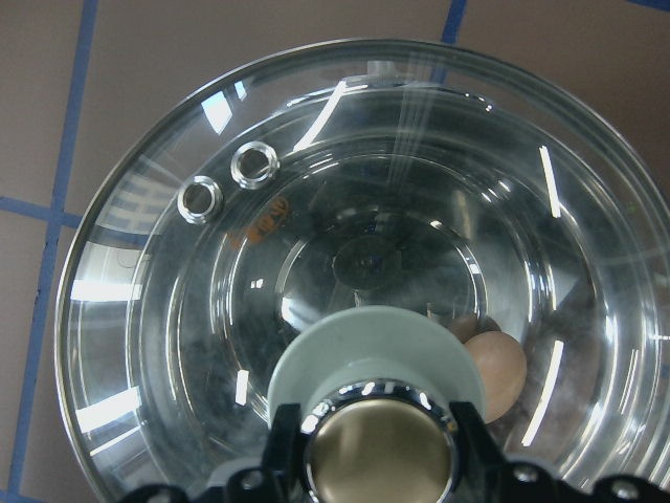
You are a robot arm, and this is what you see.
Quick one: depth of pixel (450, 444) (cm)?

12.9 cm

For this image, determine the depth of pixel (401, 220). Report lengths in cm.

28.9 cm

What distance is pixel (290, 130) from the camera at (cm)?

21.0 cm

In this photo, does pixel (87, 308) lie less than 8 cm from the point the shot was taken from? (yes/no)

no

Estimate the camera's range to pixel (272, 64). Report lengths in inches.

7.0 in

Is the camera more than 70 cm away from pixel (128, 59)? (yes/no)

no

